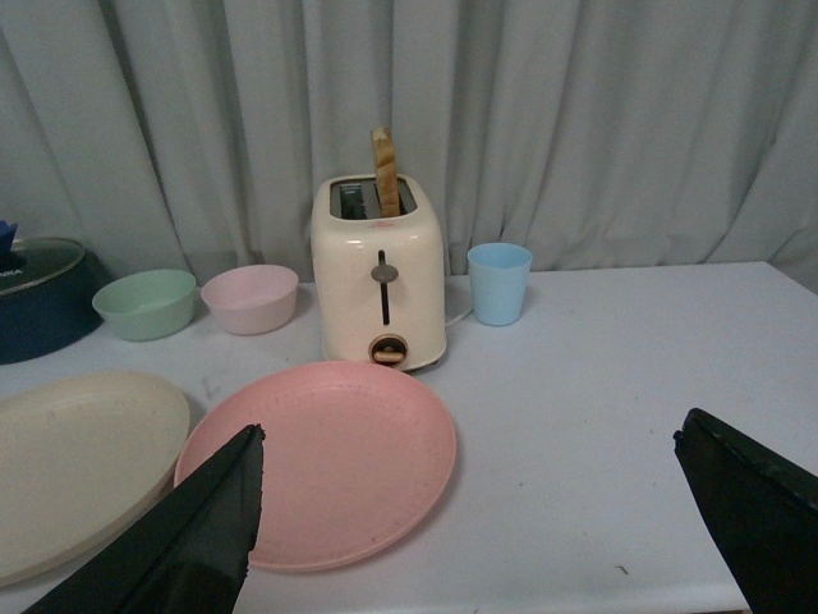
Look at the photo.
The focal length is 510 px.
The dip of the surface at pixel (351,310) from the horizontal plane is 90 deg.
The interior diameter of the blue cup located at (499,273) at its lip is 3.1 in.
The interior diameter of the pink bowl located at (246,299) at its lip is 4.4 in.
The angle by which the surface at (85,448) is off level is 1 deg.
